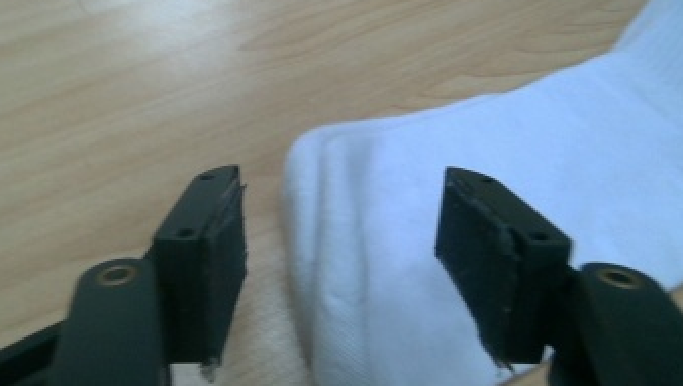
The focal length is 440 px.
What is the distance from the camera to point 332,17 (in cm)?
18.9

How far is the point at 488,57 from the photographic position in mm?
186

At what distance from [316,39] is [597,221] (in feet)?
0.400

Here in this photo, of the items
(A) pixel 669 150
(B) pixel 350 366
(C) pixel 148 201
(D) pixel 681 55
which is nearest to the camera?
(B) pixel 350 366

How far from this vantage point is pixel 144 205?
0.134 metres

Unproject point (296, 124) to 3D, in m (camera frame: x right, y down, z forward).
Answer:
(-0.016, -0.024, 0.157)

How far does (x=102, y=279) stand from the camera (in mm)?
68

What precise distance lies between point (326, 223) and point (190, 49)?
0.105m

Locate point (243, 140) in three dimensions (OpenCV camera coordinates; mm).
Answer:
(-34, -18, 151)

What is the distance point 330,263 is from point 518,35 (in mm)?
147

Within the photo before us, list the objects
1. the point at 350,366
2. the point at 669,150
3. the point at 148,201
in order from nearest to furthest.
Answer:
the point at 350,366 < the point at 148,201 < the point at 669,150

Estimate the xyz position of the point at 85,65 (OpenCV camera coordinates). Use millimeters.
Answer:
(-96, -48, 161)

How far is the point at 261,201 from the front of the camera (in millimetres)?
140

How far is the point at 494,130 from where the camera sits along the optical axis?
0.516 ft

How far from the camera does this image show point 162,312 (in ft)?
0.221

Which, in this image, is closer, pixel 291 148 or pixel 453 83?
pixel 291 148

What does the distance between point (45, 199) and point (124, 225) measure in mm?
27

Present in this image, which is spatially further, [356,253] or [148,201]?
[148,201]

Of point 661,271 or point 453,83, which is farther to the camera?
point 453,83

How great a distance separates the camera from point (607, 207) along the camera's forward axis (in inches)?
5.75

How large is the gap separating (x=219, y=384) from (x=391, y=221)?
0.207ft

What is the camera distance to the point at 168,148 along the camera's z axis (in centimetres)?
14.6

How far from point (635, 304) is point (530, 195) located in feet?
0.277
